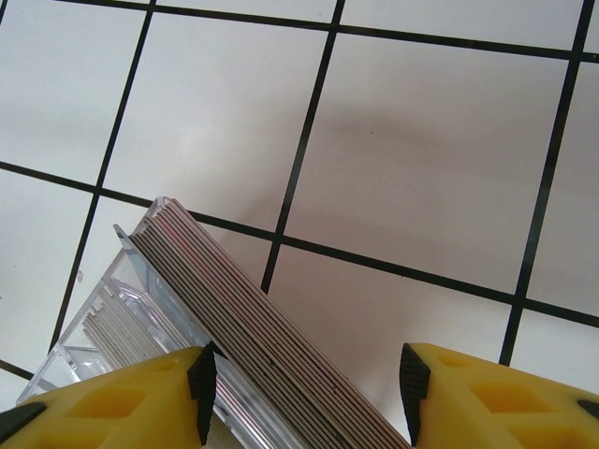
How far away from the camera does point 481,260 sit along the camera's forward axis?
5.75 inches

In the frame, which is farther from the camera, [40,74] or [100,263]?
[40,74]

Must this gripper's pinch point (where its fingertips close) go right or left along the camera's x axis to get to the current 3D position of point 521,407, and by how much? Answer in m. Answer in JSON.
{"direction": "right", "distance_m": 0.039}

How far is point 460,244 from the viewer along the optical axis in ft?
0.49

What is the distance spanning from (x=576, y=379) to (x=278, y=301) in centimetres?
11.7

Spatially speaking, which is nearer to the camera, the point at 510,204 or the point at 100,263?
the point at 510,204

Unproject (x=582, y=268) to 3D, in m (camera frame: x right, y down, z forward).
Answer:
(0.107, 0.015, 0.138)

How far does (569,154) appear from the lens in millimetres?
143

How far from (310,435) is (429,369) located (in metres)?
0.03

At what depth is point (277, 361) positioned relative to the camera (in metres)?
0.08

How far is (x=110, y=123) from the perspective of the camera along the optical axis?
19.1cm

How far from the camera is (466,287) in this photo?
14.6 cm

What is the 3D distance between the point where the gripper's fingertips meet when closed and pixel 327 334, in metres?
0.07

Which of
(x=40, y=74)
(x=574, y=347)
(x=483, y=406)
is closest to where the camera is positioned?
(x=483, y=406)

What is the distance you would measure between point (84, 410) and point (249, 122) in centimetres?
13.7

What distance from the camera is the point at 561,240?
14.1 cm

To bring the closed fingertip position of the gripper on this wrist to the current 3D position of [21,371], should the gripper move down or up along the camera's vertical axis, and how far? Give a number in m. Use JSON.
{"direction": "down", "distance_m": 0.039}

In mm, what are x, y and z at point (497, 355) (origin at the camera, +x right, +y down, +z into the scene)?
(77, 49, 141)

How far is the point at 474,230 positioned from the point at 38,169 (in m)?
0.22

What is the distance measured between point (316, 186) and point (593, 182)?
108 mm

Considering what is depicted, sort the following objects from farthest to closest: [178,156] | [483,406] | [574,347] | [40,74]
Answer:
[40,74], [178,156], [574,347], [483,406]

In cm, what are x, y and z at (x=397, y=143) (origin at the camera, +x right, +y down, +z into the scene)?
(4.2, -3.6, 15.8)

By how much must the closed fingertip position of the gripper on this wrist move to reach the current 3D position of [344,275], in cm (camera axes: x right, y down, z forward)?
(1.7, -1.4, 6.4)

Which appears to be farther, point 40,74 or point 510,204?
point 40,74

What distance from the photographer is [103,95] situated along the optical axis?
193 millimetres

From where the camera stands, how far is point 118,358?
105 millimetres

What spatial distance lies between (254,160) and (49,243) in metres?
0.12
